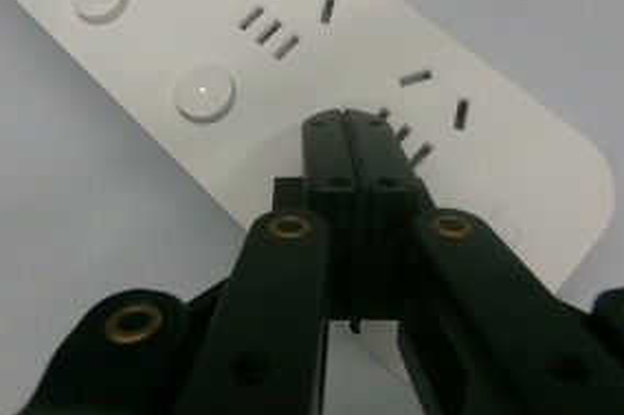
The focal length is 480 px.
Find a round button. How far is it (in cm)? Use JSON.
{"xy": [205, 84], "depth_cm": 12.0}
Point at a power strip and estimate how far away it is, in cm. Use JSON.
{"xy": [225, 25], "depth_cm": 12.6}
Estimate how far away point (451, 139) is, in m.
0.111
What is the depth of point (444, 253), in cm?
7.0
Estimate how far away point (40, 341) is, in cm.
13.8
